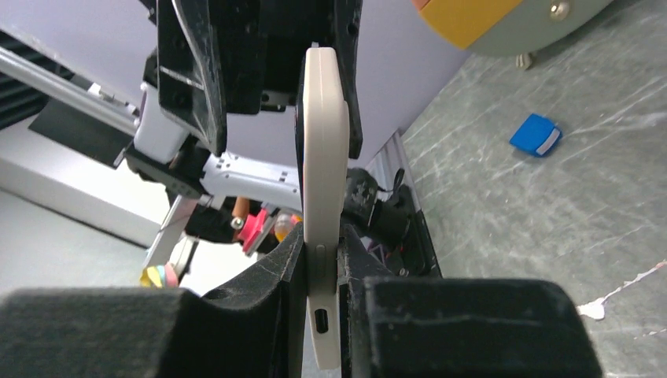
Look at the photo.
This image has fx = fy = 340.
1. Work out how far the point at (184, 48) is from the camera's viewpoint.
0.186 m
2. How far is the point at (574, 234) from where the picture was taken?
0.309 m
3. Depth to the point at (292, 94), please.
0.237 m
4. What's the distance from my viewpoint to the point at (550, 38)?
0.420 m
